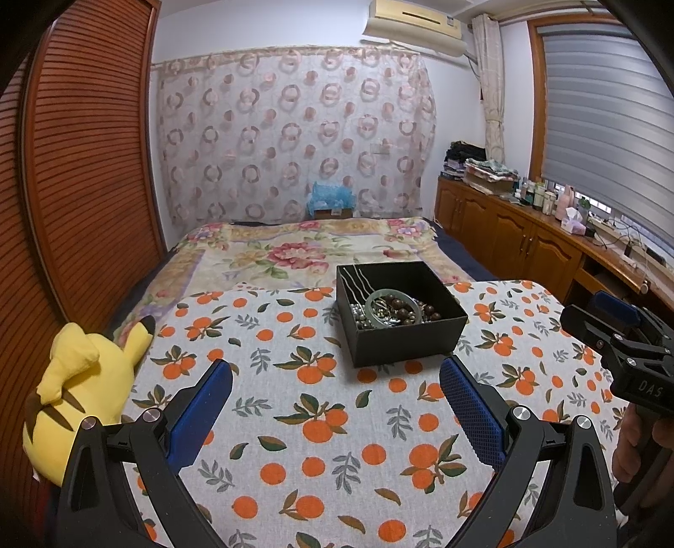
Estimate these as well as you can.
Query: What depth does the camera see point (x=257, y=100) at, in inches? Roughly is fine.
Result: Approx. 61in
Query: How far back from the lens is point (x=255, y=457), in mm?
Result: Approx. 181mm
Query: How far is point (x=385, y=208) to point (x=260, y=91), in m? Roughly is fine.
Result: Approx. 1.44m
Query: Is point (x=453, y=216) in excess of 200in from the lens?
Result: Nope
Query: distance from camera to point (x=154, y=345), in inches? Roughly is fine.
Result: Approx. 11in
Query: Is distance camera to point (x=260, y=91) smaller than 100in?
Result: Yep
